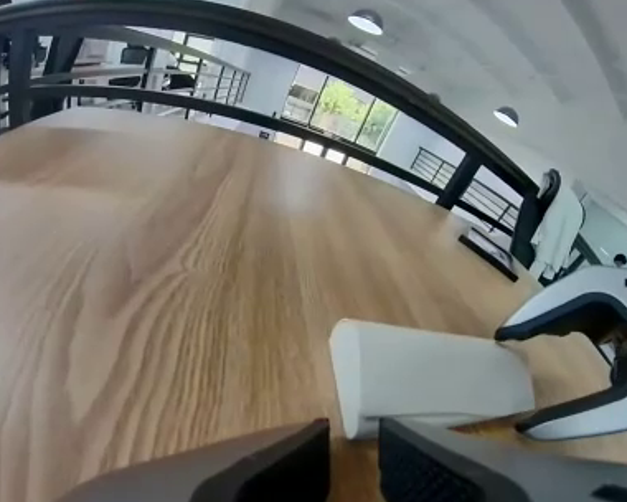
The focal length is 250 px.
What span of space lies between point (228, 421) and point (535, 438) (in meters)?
0.19

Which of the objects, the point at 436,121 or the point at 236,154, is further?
the point at 436,121

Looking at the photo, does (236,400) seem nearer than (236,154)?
Yes

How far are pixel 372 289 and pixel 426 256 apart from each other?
14.9 centimetres

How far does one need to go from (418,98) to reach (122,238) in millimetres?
717

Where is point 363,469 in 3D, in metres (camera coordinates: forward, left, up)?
(0.088, -0.021, -0.102)

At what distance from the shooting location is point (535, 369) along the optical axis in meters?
0.19

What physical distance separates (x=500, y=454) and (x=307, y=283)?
6.33 inches

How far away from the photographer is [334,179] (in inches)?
17.89

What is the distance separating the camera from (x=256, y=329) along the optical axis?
0.465 ft

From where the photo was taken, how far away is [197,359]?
0.378 feet

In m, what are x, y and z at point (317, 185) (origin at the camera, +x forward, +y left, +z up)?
(0.391, -0.005, 0.102)

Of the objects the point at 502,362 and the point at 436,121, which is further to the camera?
the point at 436,121

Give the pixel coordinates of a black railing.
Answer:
(319, 47)

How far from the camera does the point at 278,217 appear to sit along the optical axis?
0.26 metres

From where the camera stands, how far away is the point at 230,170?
1.071 ft

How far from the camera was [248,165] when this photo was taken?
14.34 inches

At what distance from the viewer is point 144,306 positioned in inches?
5.10
